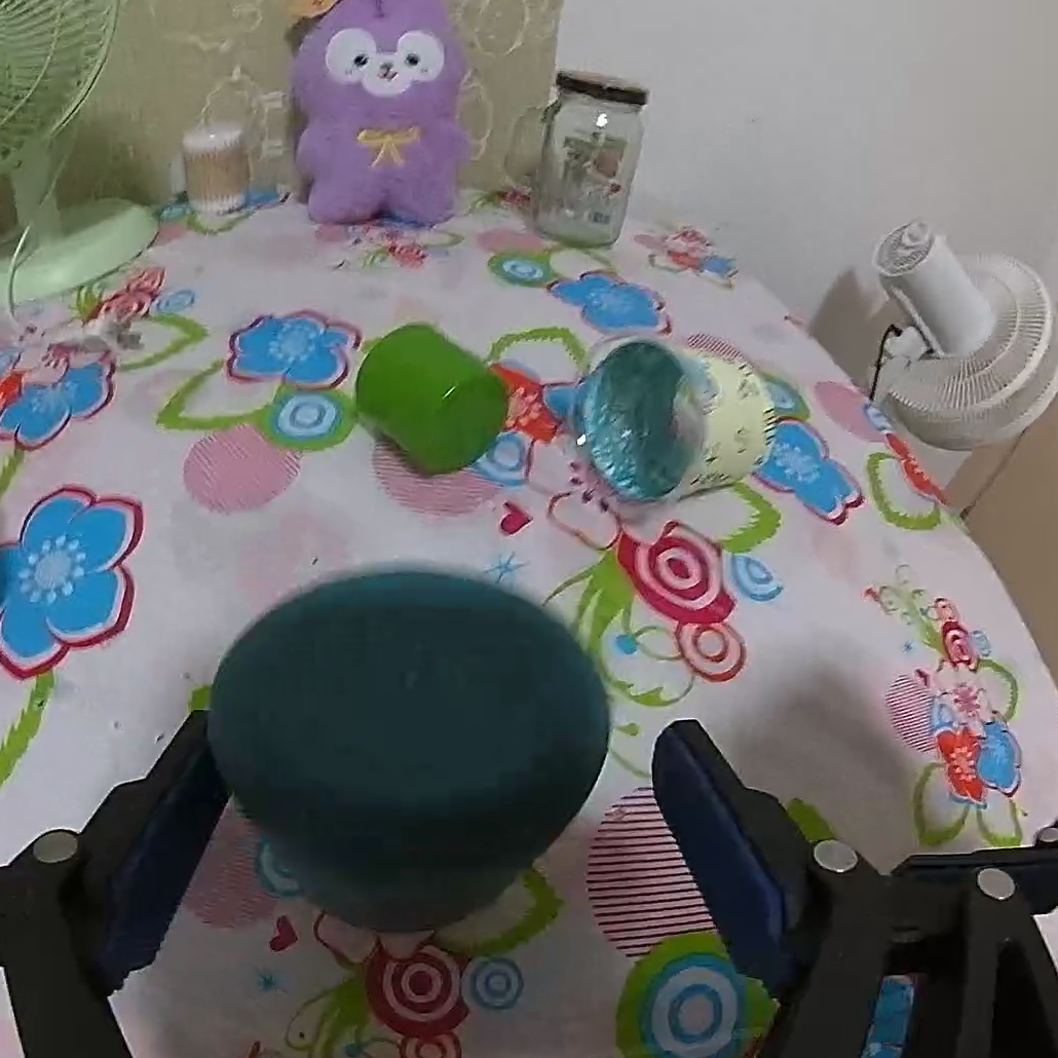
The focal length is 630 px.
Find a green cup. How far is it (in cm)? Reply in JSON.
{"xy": [429, 410], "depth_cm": 24.1}
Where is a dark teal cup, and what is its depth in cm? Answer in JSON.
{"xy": [409, 739], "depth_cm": 8.5}
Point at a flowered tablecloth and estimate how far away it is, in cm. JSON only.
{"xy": [250, 492], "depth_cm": 25.9}
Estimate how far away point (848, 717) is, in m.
0.208
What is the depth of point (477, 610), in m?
0.099
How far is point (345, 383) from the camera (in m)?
0.312
